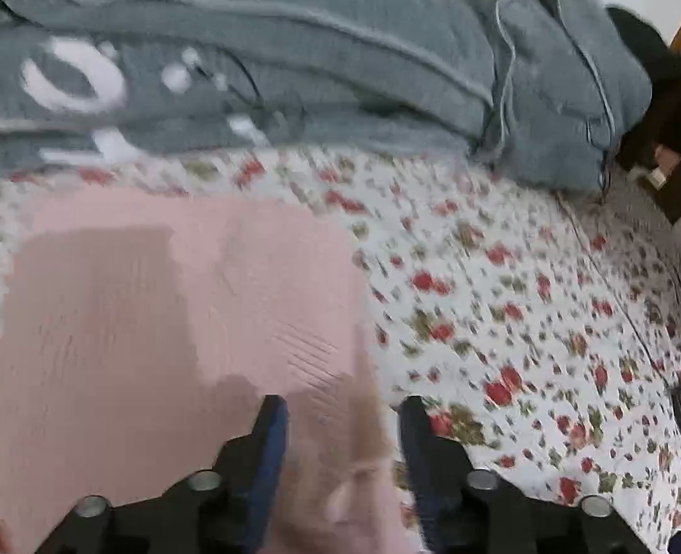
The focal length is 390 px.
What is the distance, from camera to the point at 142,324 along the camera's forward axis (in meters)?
0.208

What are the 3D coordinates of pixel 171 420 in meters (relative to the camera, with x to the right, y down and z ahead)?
(-0.087, 0.072, 0.177)

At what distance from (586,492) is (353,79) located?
398 mm

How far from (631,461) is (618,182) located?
0.555 meters

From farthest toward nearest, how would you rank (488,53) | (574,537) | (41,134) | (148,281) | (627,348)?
(488,53), (627,348), (41,134), (148,281), (574,537)

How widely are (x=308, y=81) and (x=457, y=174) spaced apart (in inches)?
8.14

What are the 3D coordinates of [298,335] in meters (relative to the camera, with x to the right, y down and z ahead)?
(-0.025, 0.036, 0.235)

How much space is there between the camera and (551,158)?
0.443 meters

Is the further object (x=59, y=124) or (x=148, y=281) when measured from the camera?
(x=59, y=124)

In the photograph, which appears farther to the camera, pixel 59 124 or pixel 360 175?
pixel 360 175

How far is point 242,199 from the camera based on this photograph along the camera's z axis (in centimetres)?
30.6

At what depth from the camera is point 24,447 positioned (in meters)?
0.138

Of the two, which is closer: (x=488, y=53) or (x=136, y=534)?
(x=136, y=534)

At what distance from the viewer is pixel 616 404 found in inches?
10.45

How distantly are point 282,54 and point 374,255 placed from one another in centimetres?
19.7

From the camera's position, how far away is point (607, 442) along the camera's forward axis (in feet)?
0.772

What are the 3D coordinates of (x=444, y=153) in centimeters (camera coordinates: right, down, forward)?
(12.6, -15.2, 45.0)

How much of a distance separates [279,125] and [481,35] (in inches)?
10.71

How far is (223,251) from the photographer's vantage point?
261 mm

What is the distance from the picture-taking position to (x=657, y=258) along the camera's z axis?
0.483 metres

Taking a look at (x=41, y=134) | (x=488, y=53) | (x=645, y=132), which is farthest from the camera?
(x=645, y=132)

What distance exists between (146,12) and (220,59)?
0.085 metres

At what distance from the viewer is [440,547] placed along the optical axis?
0.212ft
